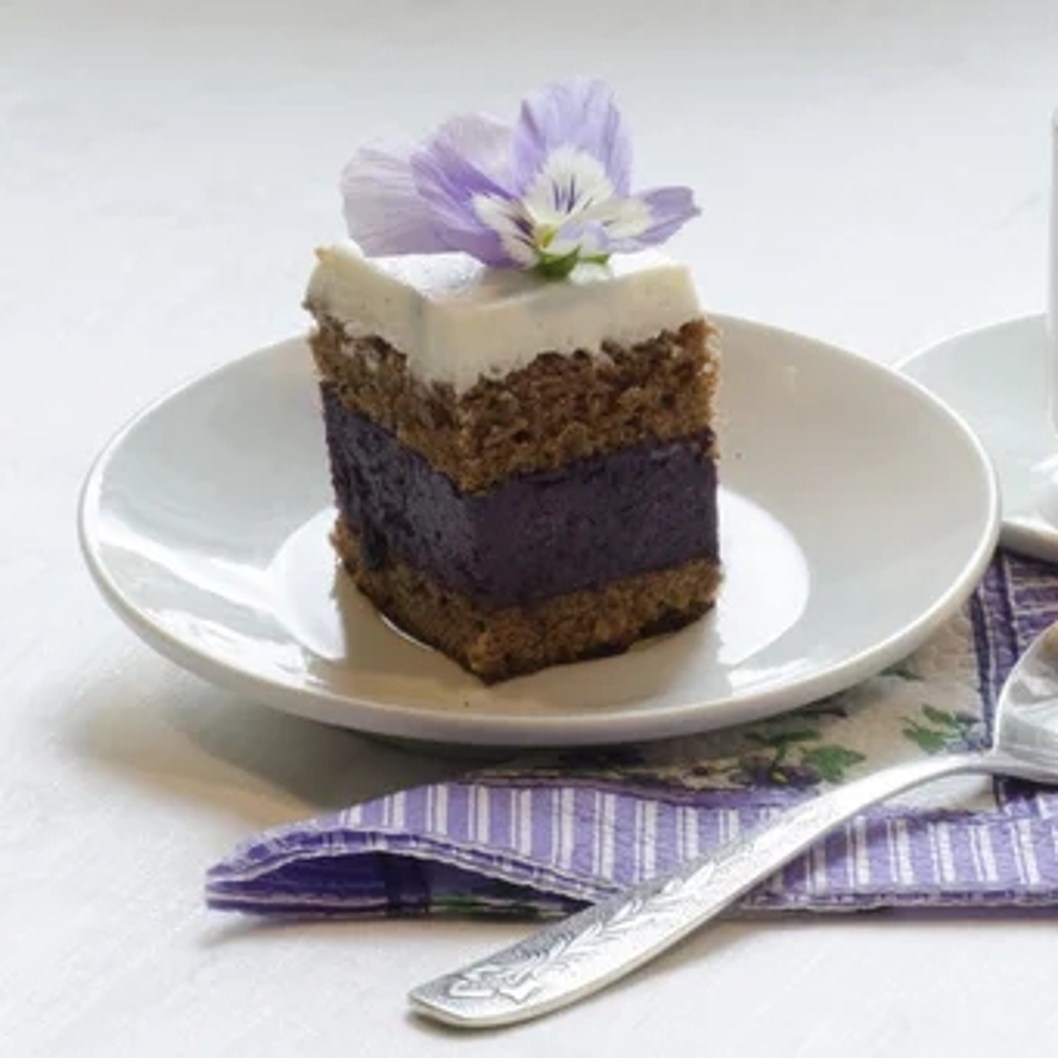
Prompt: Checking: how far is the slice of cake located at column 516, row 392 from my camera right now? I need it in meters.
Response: 0.645 m

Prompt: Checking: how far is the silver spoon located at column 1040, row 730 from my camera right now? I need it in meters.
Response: 0.638 m

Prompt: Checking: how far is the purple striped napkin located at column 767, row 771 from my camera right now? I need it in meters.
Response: 0.634 m

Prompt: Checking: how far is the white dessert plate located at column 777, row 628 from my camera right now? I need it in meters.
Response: 0.670 m

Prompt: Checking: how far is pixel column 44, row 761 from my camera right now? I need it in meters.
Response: 0.643 m

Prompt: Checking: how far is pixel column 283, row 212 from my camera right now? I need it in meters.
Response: 0.897 m

